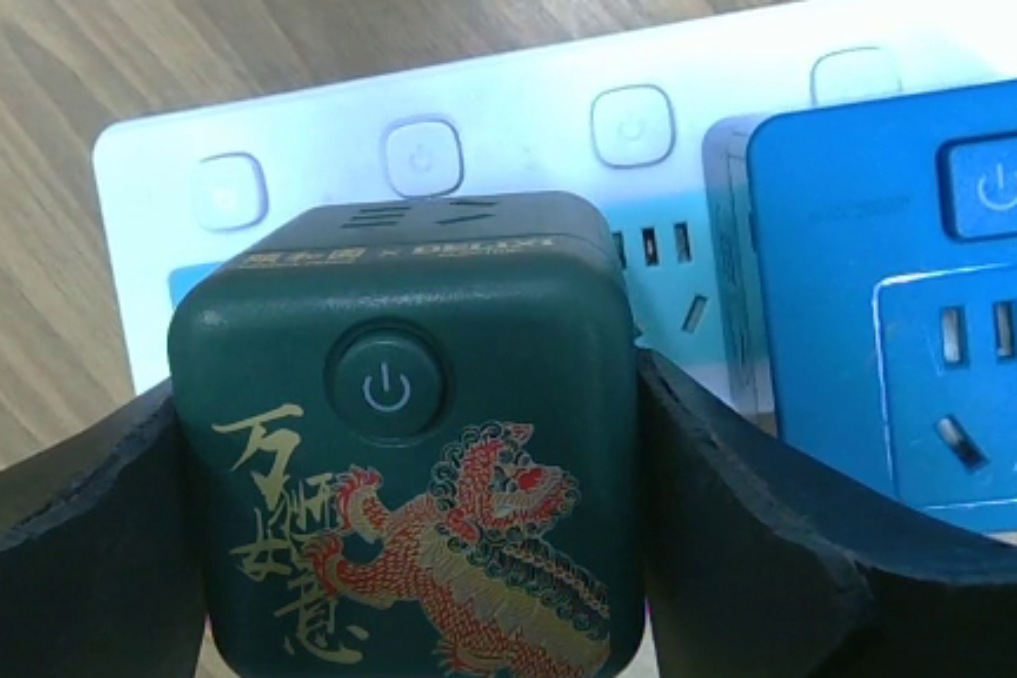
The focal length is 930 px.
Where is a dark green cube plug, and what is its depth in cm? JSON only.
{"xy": [403, 380], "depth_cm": 10.8}
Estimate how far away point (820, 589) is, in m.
0.07
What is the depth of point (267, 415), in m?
0.11
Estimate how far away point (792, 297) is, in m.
0.12
